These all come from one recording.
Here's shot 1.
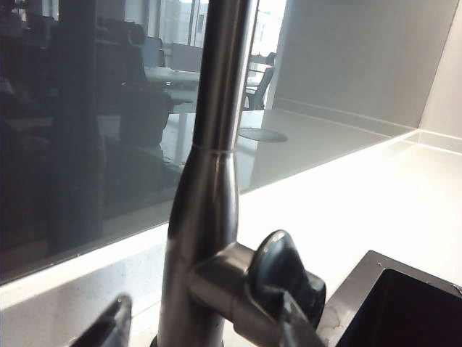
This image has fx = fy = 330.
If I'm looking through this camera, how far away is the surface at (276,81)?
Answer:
I'd estimate 14.2 inches.
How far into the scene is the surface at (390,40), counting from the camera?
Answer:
About 24.6 inches from the camera.
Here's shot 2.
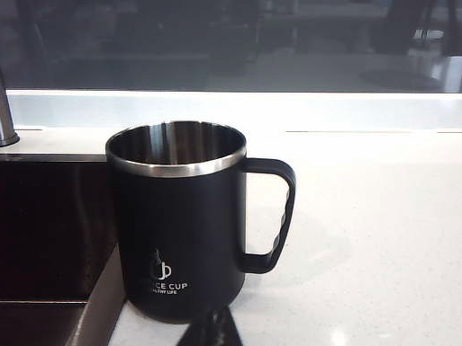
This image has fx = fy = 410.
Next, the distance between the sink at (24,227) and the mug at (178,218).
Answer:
My estimate is 13.3 inches.
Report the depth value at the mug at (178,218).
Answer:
I'd say 8.9 inches.
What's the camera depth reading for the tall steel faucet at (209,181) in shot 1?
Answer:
6.5 inches, roughly.
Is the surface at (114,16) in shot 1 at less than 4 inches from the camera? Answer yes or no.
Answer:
No.
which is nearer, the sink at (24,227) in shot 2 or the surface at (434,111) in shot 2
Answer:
Pretty sure it's the sink at (24,227) in shot 2.
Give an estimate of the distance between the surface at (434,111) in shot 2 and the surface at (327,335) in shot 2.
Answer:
They're about 18.6 inches apart.
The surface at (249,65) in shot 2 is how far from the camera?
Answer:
Estimated at 23.5 inches.
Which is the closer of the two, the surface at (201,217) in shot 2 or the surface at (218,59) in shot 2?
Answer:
The surface at (201,217) in shot 2 is closer to the camera.
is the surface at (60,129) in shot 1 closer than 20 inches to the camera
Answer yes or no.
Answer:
Yes.
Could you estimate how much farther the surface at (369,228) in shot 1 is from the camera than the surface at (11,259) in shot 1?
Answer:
Something like 10.7 inches.
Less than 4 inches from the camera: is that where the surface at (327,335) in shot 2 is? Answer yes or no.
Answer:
No.
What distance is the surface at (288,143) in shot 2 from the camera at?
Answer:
Close to 22.4 inches.
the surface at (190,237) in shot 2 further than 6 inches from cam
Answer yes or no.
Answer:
Yes.
